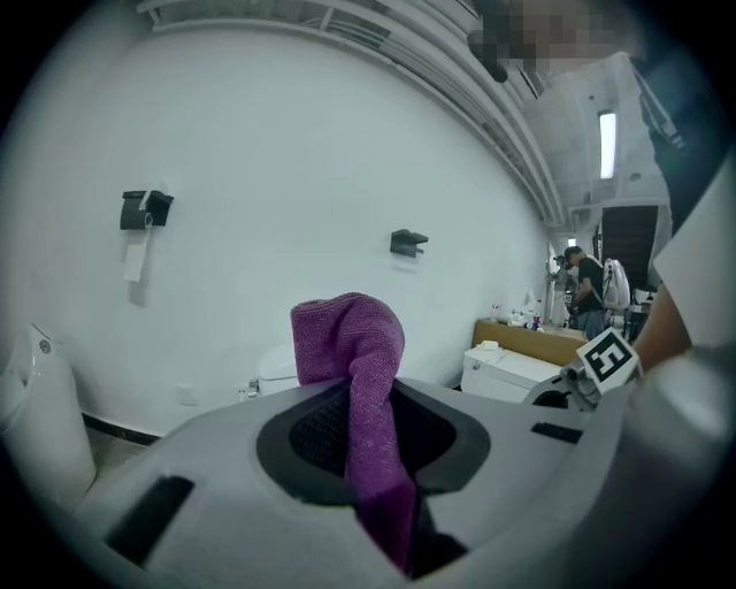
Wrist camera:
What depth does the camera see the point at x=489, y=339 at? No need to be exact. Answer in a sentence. The point at x=489, y=339 lies at roughly 44 inches from the camera.
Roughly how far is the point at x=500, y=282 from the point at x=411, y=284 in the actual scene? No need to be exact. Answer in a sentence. The point at x=500, y=282 and the point at x=411, y=284 sit about 49 inches from each other.
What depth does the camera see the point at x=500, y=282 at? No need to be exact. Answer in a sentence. Relative to the camera, the point at x=500, y=282 sits at a depth of 58 inches.
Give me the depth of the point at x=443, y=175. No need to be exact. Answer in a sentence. In camera coordinates, the point at x=443, y=175 has a depth of 39 inches.
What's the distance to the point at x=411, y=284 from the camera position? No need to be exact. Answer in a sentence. By my estimate, the point at x=411, y=284 is 36 inches from the camera.
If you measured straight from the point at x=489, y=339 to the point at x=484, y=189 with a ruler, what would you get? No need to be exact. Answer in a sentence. The actual distance between the point at x=489, y=339 and the point at x=484, y=189 is close to 53 inches.
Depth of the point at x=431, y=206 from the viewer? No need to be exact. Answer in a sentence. The image puts the point at x=431, y=206 at a depth of 38 inches.
